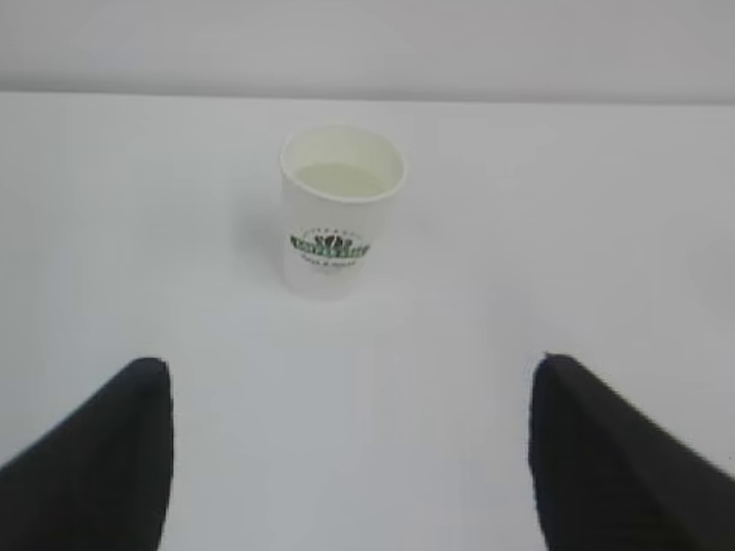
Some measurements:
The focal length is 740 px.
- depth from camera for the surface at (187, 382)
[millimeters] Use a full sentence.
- The distance from the camera to the surface at (187, 382) is 382mm.
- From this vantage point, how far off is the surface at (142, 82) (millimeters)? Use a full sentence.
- The surface at (142, 82) has a depth from the camera of 589mm.
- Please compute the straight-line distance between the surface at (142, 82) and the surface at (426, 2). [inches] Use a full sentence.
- The surface at (426, 2) lies at a distance from the surface at (142, 82) of about 9.3in.
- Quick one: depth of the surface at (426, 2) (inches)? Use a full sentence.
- The camera is separated from the surface at (426, 2) by 22.3in.
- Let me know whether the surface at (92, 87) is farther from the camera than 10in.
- yep
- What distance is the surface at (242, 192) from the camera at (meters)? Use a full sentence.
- The surface at (242, 192) lies at roughly 0.504m from the camera.
